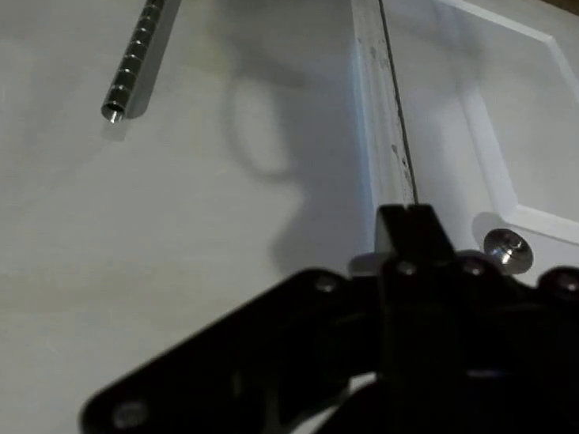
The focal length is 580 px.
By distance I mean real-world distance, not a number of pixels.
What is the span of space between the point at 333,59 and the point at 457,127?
0.191 meters

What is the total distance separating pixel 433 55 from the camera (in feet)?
2.896

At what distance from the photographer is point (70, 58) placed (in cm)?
57.4

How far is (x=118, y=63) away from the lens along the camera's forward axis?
0.595 m

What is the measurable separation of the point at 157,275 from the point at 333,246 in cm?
17.2

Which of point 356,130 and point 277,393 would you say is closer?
point 277,393

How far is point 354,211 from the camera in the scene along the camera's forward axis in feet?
1.938

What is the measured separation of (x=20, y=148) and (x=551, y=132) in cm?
72.4

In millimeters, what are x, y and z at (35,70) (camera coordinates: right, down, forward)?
(-238, -137, 545)

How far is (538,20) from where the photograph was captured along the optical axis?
1148 millimetres

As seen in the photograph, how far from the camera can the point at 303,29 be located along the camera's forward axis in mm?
777

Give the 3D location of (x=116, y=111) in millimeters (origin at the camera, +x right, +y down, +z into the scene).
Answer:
(-159, -97, 535)

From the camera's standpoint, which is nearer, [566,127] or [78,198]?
[78,198]

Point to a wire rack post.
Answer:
(136, 52)

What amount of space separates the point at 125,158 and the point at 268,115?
7.02 inches

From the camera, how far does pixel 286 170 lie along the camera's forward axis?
0.591 metres

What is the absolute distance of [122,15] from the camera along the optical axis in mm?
649

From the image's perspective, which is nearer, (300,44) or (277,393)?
(277,393)
